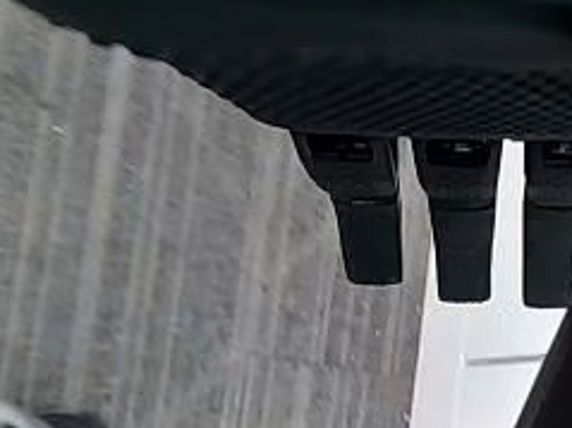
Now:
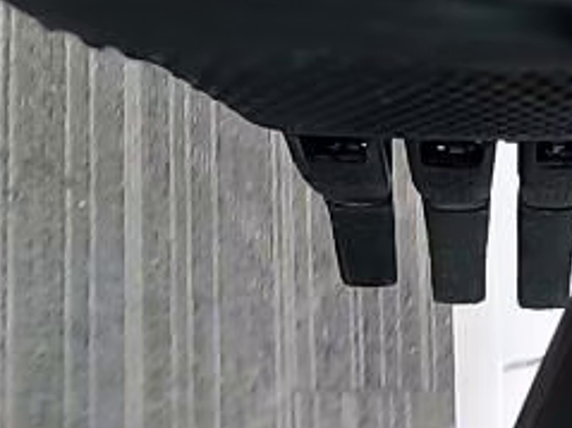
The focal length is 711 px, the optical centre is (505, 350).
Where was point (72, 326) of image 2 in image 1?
[28, 251]
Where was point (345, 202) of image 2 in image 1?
on the gripper
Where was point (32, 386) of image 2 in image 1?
out of view
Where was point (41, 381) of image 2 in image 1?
out of view
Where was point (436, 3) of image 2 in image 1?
on the gripper
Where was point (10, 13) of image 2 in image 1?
out of view
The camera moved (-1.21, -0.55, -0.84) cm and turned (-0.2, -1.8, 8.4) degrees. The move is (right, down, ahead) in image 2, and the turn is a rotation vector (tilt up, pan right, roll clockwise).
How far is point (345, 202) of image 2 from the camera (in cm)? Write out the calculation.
Match in image 1: it moves with the camera, so can't triangulate
Depth by eye ≈ 14.0 cm
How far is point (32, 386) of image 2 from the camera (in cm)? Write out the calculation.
Match in image 1: out of view, so can't triangulate
Depth by eye ≈ 53.2 cm
